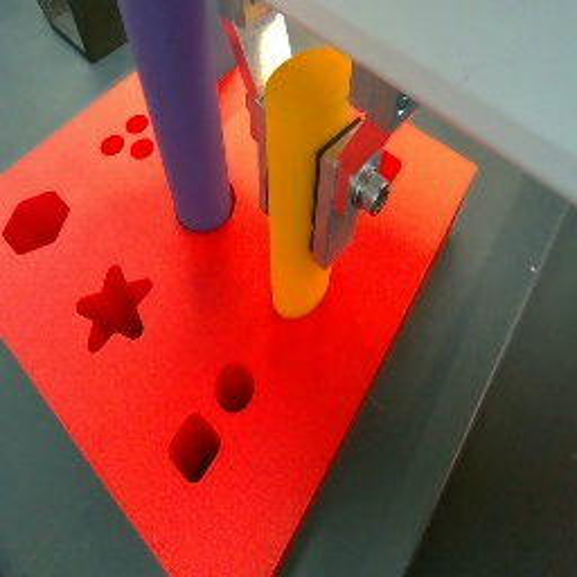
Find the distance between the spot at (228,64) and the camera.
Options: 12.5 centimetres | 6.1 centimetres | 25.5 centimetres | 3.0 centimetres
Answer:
25.5 centimetres
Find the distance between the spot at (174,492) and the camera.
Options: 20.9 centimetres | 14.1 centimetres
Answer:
14.1 centimetres
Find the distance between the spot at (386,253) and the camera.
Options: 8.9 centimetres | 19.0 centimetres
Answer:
19.0 centimetres
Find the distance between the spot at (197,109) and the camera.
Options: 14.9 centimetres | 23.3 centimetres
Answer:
14.9 centimetres
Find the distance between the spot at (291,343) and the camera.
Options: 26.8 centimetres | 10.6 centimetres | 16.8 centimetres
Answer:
16.8 centimetres
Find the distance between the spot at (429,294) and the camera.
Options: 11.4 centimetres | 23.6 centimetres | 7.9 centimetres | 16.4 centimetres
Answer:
23.6 centimetres
